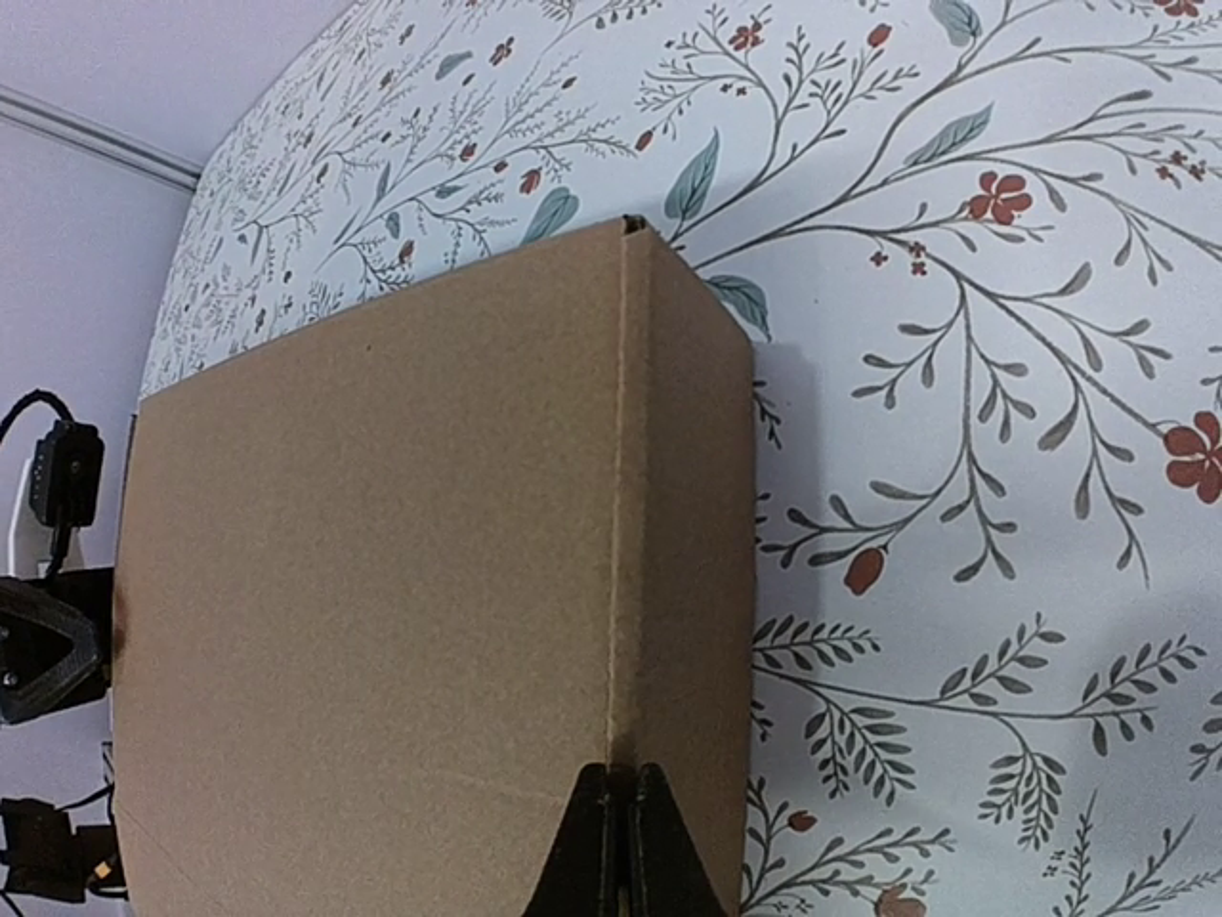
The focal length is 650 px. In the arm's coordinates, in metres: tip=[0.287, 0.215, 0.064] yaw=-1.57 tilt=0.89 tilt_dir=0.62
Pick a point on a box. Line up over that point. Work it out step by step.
Box: at (440, 545)
Going straight down, the gripper lands at: (621, 790)
Error right in the picture: about -0.042 m
Error up in the picture: about 0.043 m
Picture right, in the arm's axes = (cos(yaw), sin(yaw)) = (cos(-1.57), sin(-1.57)) = (0.001, -1.000)
Picture up, in the arm's axes = (-sin(yaw), cos(yaw)) = (1.000, 0.001)
Move = error right * picture right + error up * picture up = -0.042 * (0.001, -1.000) + 0.043 * (1.000, 0.001) = (0.043, 0.042) m
New position = tip + move = (0.287, 0.215) + (0.043, 0.042) = (0.330, 0.257) m
Length of the move = sqrt(0.043^2 + 0.042^2) = 0.060 m
Lined up before the move (within 0.02 m)? 0.060 >= 0.02, so no
